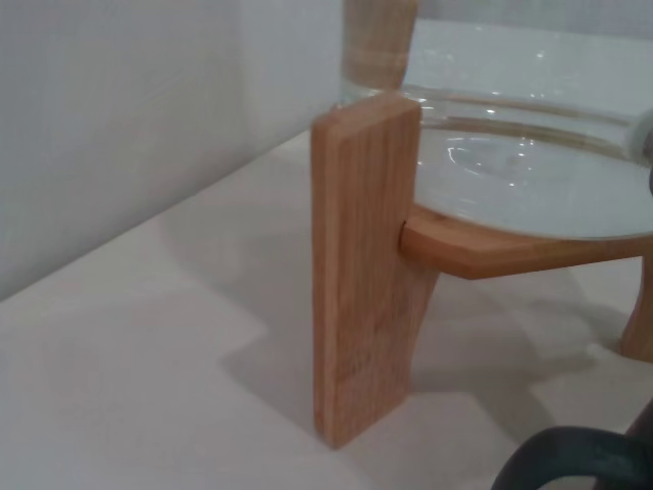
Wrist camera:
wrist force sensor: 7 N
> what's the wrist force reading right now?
7 N
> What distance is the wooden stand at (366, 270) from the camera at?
20.0 cm
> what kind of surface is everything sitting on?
A plain white surface
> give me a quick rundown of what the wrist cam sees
A clear, round-bottomed glass container is held up by a stand with flat wooden legs and a crossbar. It's on a white surface next to a pale wall, with soft shadows around the legs. Part of something dark and curved shows in the bottom right corner.
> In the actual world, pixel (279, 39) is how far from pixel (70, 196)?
16.7 cm
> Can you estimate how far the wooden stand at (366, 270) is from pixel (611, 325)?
17.0 cm
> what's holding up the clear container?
The clear container is resting on a wooden stand.
